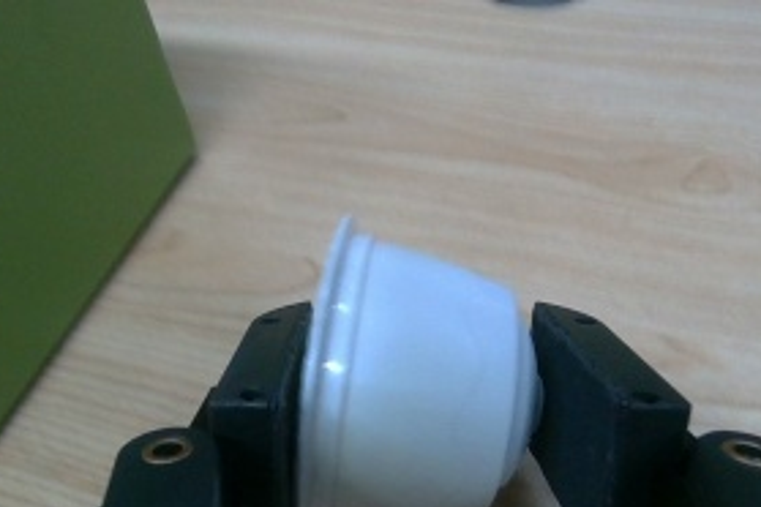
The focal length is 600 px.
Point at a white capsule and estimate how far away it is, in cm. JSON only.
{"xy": [407, 396], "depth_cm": 7.8}
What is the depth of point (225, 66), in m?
0.212
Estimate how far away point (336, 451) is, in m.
0.078
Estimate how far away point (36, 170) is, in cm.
12.2
